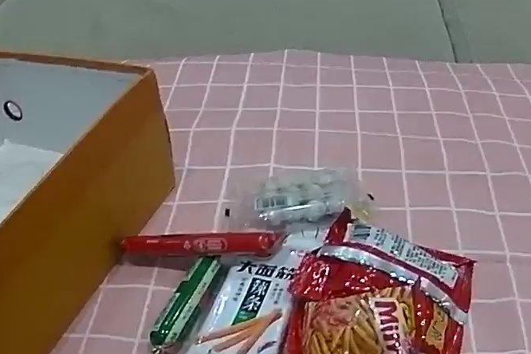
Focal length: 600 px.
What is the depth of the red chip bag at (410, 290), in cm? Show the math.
Physical span: about 11.3 cm
Edge pixels: (319, 248), (467, 316)
Apparent span = sqrt((467 - 319)^2 + (316 - 248)^2) = 163 px
Distance = focal length * physical span / apparent span = 600 * 11.3 / 163 = 41.6 cm
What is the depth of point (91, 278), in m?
0.43
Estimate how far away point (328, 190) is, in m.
0.45
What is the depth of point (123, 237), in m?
0.46
